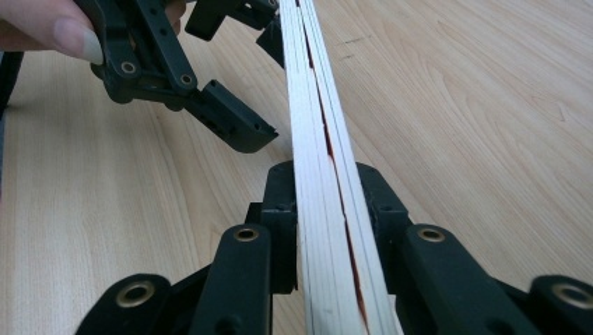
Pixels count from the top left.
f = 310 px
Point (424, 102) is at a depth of 0.257 m.
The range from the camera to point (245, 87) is 0.270 m.
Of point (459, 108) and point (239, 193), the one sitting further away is point (459, 108).
